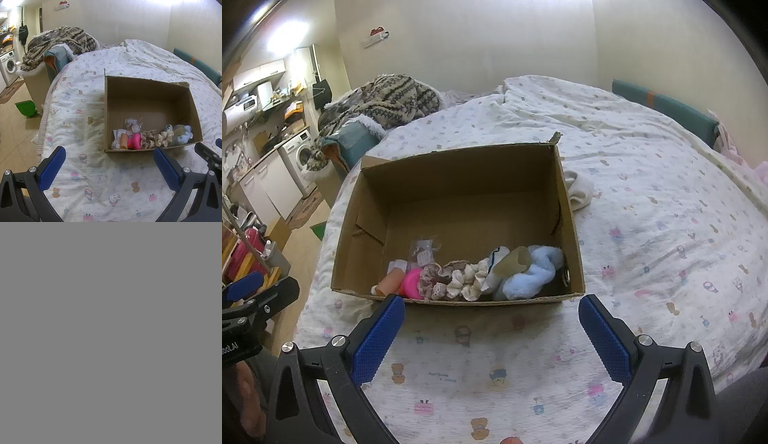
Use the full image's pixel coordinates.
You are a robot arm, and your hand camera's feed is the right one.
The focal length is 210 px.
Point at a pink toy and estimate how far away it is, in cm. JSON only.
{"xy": [412, 282], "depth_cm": 25.0}
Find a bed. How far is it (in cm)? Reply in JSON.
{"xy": [649, 212], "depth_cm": 31.5}
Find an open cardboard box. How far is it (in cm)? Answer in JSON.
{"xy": [566, 205], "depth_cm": 20.6}
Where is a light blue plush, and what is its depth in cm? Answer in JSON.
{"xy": [538, 274], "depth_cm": 20.7}
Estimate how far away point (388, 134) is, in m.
0.614
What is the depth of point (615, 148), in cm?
53.7
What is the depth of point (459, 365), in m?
0.205
